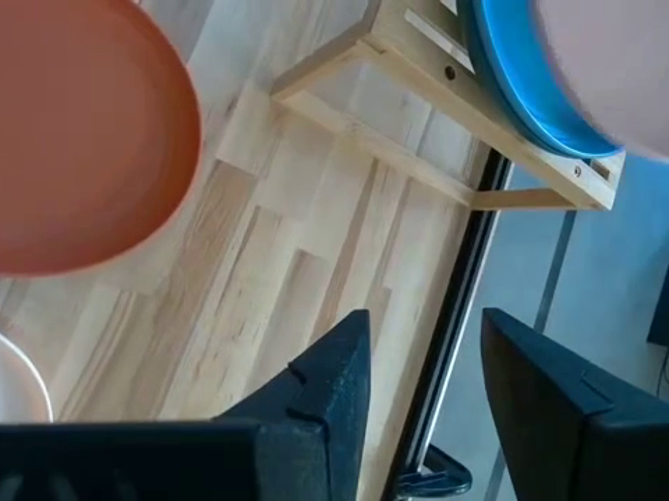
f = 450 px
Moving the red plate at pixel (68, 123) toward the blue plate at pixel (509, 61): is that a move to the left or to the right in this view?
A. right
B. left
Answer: A
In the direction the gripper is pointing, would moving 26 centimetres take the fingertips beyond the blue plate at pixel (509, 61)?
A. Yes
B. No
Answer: A
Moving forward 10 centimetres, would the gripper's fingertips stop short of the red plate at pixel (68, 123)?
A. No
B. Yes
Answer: B
